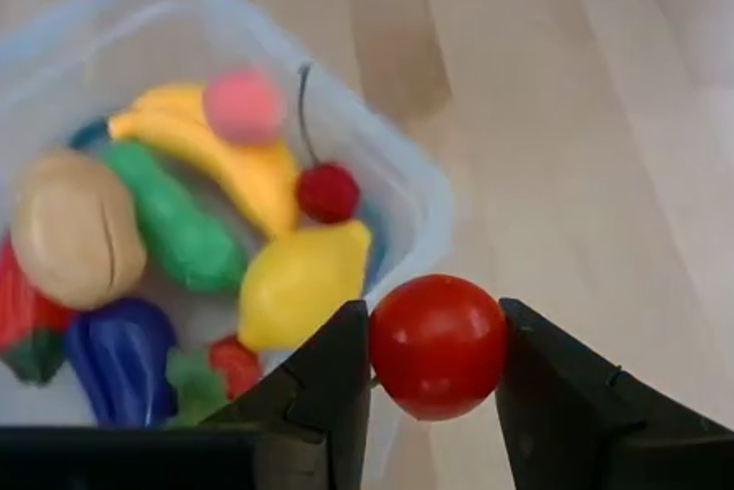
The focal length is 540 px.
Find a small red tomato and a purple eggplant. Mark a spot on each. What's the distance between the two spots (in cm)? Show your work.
Small red tomato: at (436, 322), depth ≈ 8.3 cm
Purple eggplant: at (121, 339), depth ≈ 18.4 cm
Gap in the image plane ≈ 10.2 cm
Depth gap = 18.4 - 8.3 = 10.1 cm
Total distance = √(gap in the image plane² + depth gap²) = √(10.2² + 10.1²) = 14.4 cm
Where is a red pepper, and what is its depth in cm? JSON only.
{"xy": [28, 322], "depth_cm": 19.0}
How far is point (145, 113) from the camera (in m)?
0.22
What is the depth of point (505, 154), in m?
0.28
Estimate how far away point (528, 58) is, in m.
0.30
